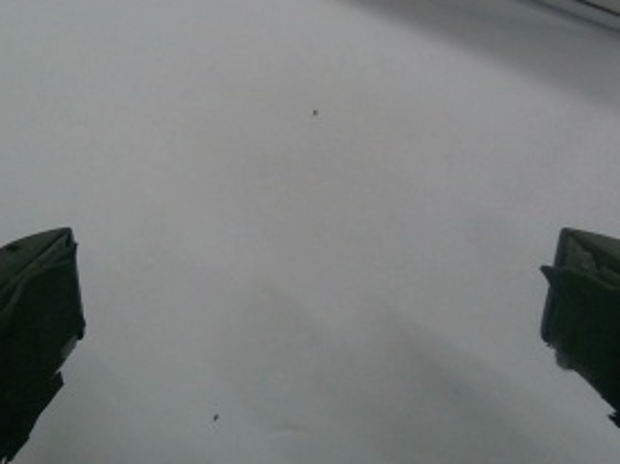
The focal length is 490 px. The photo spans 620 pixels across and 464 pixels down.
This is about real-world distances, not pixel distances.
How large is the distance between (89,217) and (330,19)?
0.119 metres

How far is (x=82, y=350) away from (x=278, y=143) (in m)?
0.087

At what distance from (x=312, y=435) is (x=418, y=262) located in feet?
0.182

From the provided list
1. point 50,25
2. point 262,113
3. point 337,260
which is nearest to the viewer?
point 337,260

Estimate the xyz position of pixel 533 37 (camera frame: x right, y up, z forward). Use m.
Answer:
(0.083, 0.073, 0.187)

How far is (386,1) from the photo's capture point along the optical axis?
7.73 inches

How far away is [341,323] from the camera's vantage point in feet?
0.441

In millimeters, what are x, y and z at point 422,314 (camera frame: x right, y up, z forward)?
(30, -22, 136)

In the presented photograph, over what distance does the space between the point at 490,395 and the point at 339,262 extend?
0.167ft

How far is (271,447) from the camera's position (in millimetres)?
119

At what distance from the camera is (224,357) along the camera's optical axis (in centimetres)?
12.9

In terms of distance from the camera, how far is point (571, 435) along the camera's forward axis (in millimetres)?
123

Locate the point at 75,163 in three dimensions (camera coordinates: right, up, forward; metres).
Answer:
(-0.079, 0.023, 0.158)

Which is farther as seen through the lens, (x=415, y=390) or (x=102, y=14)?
(x=102, y=14)

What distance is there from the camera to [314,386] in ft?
0.415

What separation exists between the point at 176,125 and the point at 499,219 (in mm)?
109

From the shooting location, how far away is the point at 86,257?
0.142 m

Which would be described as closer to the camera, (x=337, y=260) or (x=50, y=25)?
(x=337, y=260)

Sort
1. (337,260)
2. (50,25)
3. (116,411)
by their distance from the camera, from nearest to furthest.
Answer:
(116,411)
(337,260)
(50,25)

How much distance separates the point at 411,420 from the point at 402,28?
141mm

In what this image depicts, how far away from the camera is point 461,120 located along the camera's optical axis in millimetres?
168

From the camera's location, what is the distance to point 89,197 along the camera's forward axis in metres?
0.152

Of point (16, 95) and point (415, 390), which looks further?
point (16, 95)
